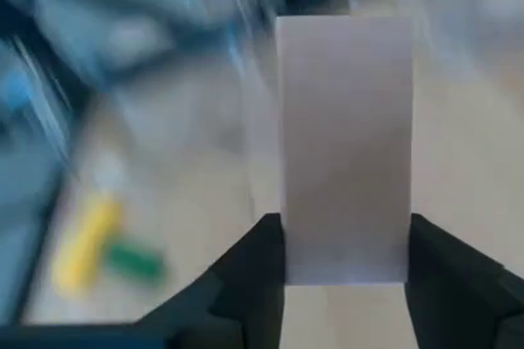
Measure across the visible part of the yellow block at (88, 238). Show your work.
Physical size ≈ 10.3 cm
Endpoints: (63, 293), (109, 196)
Apparent size = √((109 - 63)² + (293 - 196)²) = 107 px
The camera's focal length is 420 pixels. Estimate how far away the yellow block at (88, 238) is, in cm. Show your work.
Depth = focal length · physical size / apparent size = 420 · 10.3 / 107 = 40.4 cm
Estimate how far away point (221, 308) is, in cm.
6.0
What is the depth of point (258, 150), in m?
0.42
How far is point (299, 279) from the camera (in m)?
0.09
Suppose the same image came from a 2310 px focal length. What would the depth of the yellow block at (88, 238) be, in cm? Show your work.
Depth = focal length · physical size / apparent size = 2310 · 10.3 / 107 = 222.4 cm
